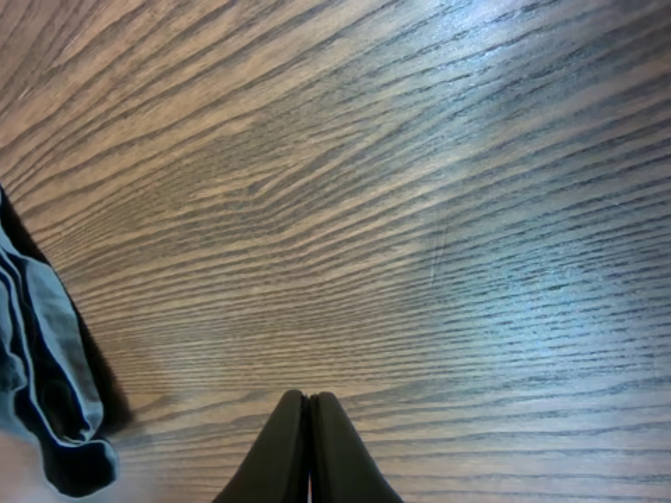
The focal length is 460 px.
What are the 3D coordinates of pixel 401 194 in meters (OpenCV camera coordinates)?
(0.019, -0.017, 0.136)

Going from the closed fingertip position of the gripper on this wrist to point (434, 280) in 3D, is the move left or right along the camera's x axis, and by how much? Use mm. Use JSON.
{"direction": "right", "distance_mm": 37}

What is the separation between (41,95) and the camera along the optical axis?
0.177 metres

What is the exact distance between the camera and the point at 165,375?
9.67 inches

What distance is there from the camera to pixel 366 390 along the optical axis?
7.29 inches

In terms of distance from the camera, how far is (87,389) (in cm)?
26.2

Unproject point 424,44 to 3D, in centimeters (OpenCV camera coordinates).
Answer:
(2.2, -5.1, 11.3)

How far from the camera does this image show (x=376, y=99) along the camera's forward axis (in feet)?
0.409

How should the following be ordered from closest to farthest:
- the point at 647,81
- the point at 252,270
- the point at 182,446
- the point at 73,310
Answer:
1. the point at 647,81
2. the point at 252,270
3. the point at 73,310
4. the point at 182,446

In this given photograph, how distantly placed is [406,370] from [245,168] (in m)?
0.094

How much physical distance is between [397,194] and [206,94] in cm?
7.1

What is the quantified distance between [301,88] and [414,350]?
97mm

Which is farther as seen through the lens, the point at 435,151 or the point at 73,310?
the point at 73,310

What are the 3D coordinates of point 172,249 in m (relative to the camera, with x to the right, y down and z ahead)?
(-0.070, -0.001, 0.191)

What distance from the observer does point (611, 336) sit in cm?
13.2

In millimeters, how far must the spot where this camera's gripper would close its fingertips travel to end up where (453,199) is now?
72

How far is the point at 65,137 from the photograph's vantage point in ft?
0.603

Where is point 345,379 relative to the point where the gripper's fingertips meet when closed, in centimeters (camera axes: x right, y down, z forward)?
(1.0, 1.8, 9.2)

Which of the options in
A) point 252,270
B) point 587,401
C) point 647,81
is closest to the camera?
point 647,81

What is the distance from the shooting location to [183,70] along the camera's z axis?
0.145m

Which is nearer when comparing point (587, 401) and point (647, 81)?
point (647, 81)

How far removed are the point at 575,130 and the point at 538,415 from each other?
0.096 m

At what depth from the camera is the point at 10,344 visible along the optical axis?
283 millimetres

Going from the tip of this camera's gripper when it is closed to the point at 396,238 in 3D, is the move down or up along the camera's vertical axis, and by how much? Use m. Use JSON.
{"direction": "up", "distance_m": 0.039}

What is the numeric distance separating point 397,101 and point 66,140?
0.145 m

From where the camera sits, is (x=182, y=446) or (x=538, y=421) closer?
(x=538, y=421)

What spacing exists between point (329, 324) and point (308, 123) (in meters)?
0.077
